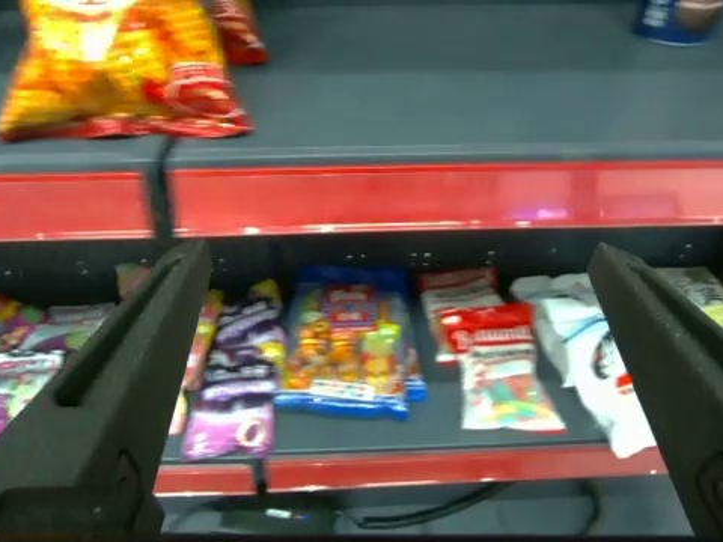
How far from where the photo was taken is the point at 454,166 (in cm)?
29.4

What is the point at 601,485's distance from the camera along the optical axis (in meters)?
0.94

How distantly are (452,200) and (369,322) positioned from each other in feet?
1.27

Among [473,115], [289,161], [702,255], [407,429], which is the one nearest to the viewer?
[289,161]

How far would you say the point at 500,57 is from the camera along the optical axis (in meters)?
0.41

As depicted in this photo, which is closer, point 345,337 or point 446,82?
point 446,82

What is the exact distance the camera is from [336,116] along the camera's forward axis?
33.0cm

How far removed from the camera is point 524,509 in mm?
912

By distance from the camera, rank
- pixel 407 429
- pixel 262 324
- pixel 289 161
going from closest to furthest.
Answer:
1. pixel 289 161
2. pixel 407 429
3. pixel 262 324

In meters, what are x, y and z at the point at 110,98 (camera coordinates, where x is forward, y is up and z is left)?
(0.295, 0.102, 0.148)

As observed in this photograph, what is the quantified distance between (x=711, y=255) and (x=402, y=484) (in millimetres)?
602

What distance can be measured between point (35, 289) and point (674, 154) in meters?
0.84

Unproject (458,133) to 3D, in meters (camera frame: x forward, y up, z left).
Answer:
(0.311, 0.086, -0.060)

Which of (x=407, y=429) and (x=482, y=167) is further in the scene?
(x=407, y=429)

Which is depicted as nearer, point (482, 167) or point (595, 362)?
point (482, 167)

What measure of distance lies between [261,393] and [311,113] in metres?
0.39

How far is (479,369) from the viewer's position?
0.63 m

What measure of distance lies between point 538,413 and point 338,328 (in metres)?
0.27

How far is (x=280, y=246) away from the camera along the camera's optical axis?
72.3 cm

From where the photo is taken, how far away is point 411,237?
2.360ft

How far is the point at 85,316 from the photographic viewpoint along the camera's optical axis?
71.7 cm

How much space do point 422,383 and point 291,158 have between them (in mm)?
410

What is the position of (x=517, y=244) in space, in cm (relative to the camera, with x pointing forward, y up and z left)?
(73.6, 3.8, -23.0)
